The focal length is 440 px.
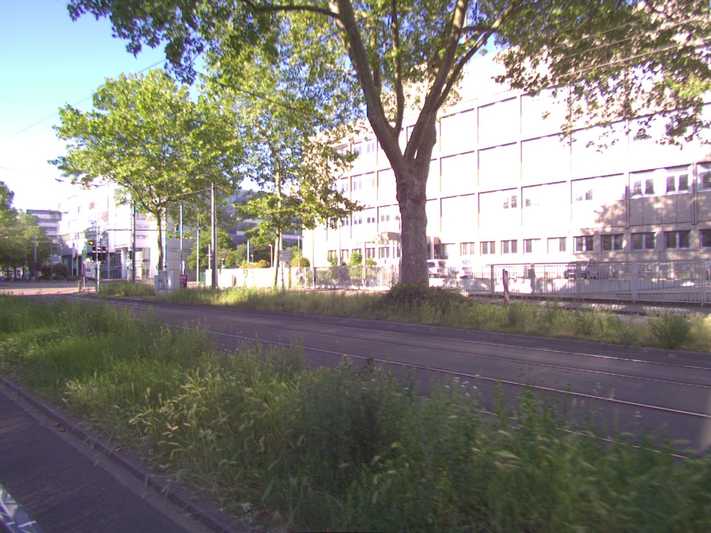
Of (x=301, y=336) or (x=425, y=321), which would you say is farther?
(x=425, y=321)

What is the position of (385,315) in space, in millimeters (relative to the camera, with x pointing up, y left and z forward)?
(-1412, -880, 13162)

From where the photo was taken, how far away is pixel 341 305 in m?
15.2

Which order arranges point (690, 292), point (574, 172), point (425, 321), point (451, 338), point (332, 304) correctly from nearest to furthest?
1. point (451, 338)
2. point (425, 321)
3. point (332, 304)
4. point (690, 292)
5. point (574, 172)

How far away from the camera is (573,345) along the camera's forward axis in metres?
9.18

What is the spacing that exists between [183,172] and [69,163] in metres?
8.37

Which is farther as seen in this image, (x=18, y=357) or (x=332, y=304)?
(x=332, y=304)

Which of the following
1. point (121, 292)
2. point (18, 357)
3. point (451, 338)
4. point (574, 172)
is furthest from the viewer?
point (574, 172)

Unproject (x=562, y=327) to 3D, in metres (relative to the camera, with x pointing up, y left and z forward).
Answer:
(-1.34, -4.64, 10.12)

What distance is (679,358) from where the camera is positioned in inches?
312

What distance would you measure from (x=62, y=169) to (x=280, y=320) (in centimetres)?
2174

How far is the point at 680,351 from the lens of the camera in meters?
8.02

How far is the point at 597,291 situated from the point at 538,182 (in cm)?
2093

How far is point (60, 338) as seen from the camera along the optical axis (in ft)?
23.8

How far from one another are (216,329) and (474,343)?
7.03 m

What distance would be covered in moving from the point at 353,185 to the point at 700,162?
37939 millimetres

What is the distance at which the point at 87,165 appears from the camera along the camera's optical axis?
94.7 feet

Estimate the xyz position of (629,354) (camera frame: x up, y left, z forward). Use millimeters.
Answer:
(-1595, -5115, 8431)

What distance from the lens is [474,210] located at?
49.4 metres

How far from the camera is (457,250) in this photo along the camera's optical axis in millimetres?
50485

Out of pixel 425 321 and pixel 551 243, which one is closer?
pixel 425 321

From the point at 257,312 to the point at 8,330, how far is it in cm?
820

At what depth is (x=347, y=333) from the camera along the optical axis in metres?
11.5
